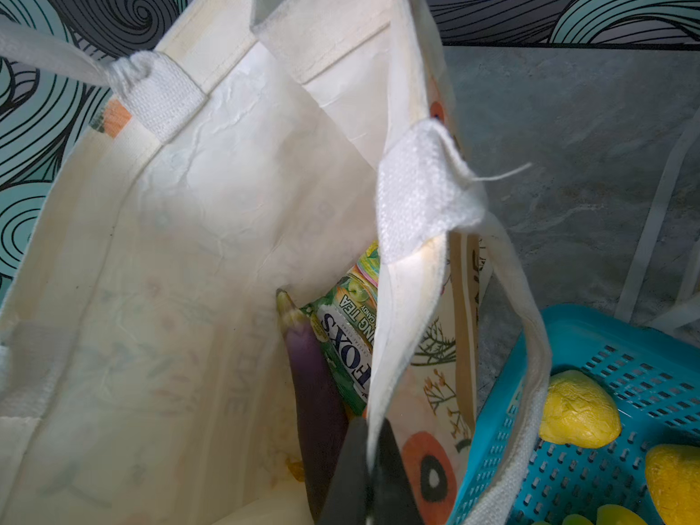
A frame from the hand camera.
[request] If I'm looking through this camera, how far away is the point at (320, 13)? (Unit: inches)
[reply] ~5.0 inches.
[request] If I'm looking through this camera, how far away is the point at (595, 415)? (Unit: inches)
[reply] ~8.6 inches.
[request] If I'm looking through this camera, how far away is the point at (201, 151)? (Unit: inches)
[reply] ~7.6 inches.
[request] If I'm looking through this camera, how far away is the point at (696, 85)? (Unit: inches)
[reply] ~11.8 inches.
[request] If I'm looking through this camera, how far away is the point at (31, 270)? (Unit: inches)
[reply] ~6.6 inches.
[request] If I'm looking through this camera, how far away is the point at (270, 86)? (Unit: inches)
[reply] ~6.9 inches.
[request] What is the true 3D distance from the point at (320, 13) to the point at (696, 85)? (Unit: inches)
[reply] ~16.9 inches.
